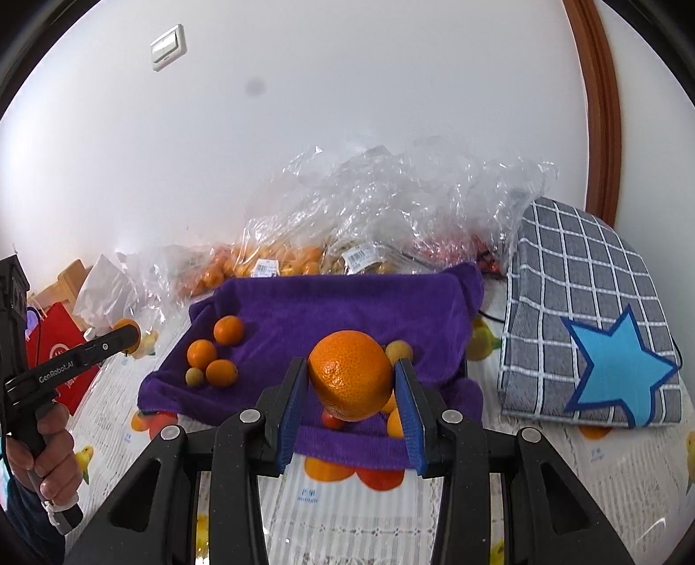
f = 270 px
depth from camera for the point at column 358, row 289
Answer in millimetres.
I'd estimate 343 mm.
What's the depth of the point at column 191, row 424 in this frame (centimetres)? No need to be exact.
It's roughly 23 cm from the lens.
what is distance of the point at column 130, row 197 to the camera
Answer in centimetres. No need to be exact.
It's 51 cm away.
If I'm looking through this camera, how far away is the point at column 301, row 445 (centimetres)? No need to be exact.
It's roughly 19 cm from the lens.
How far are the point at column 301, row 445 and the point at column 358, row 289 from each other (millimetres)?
Around 204 mm, point to point.
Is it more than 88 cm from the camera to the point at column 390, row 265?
nope
